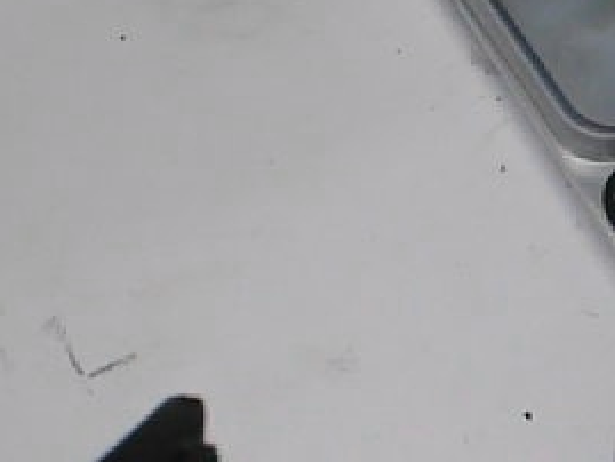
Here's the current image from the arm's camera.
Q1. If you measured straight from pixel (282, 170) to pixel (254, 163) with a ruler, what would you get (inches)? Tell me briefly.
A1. The distance is about 0.4 in.

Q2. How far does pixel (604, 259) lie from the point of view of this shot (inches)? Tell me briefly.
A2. Approximately 15.4 in.

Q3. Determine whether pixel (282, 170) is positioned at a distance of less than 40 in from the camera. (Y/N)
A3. Y

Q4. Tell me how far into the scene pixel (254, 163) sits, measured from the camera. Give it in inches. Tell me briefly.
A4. 16.9 in or so.

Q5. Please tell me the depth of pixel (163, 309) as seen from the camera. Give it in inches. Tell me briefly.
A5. About 15.9 in from the camera.

